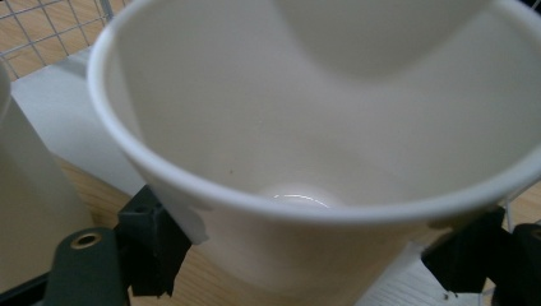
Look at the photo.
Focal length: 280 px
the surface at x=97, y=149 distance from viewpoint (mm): 204
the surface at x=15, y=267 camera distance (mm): 109
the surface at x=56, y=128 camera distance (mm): 216
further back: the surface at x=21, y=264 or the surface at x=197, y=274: surface at x=197, y=274
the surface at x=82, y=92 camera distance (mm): 245
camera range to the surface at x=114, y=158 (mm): 199
